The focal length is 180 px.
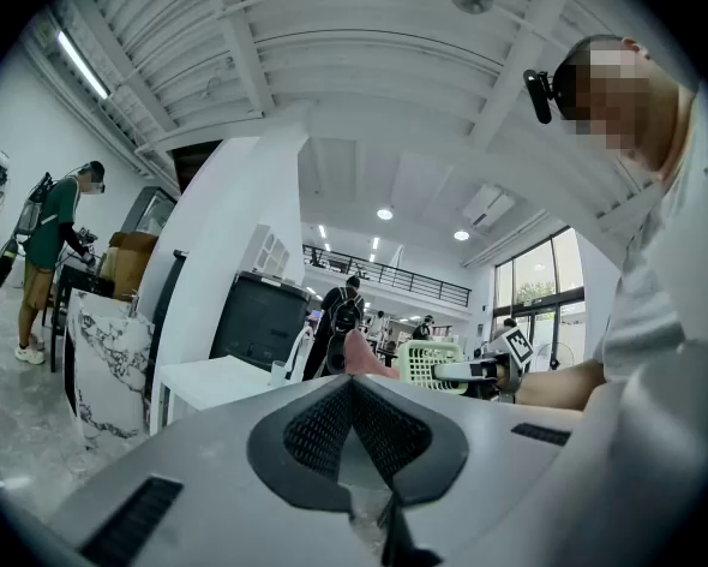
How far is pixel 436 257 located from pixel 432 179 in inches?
122.71

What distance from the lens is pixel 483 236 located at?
5.445 metres

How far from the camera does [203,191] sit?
1.320 meters

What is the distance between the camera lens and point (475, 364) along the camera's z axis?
24.1 cm

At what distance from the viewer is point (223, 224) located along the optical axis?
0.912 metres

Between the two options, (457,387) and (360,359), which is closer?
(457,387)

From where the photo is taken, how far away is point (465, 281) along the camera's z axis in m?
6.552

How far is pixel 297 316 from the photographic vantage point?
46.34 inches

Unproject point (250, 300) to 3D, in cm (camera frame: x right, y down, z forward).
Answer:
(-68.4, 11.4, 108.8)

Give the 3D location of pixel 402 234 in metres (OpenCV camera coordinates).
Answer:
(1.880, -1.878, 6.782)

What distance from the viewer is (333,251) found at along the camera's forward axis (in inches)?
284.60

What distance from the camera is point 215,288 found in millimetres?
910

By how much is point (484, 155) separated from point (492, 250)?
527.4cm

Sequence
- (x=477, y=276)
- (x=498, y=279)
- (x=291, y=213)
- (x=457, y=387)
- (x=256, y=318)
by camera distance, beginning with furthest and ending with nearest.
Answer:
(x=477, y=276), (x=498, y=279), (x=291, y=213), (x=256, y=318), (x=457, y=387)

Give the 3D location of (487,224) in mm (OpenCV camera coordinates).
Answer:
(4110, -1828, 4756)

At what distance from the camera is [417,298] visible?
21.072 feet

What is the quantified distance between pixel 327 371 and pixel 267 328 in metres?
1.215

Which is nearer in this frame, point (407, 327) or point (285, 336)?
point (285, 336)

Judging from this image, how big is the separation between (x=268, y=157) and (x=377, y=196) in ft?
17.645

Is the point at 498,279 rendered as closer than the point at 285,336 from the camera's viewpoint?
No

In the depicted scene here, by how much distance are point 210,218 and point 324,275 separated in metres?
5.470

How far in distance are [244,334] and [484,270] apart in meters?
7.388

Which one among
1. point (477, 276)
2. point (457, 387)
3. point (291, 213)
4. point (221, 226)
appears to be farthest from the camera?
point (477, 276)
